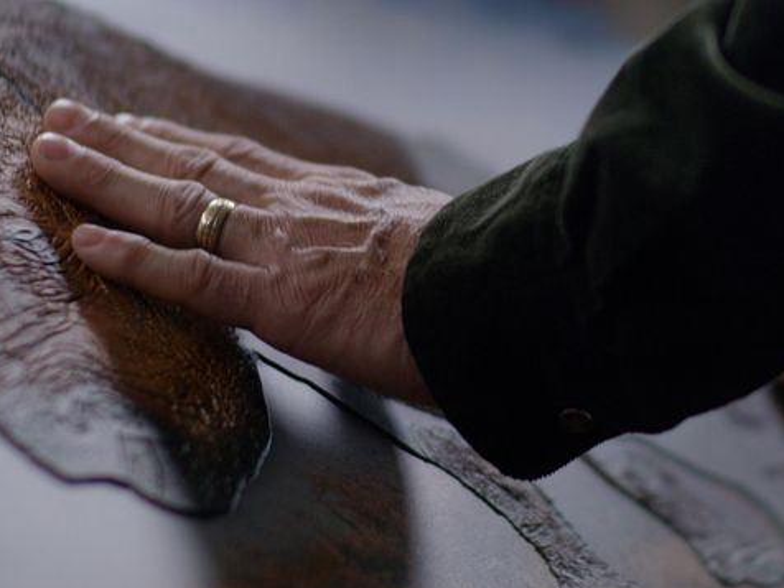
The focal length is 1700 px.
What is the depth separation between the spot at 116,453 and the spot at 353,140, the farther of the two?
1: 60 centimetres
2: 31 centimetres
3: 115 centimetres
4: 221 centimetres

2

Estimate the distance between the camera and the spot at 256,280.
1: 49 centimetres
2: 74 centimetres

2

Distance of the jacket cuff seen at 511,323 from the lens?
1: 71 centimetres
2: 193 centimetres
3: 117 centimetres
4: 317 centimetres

1

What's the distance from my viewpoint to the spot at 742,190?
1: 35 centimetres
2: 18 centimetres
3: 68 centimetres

3

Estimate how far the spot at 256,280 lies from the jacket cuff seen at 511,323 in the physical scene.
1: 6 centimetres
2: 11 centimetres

2

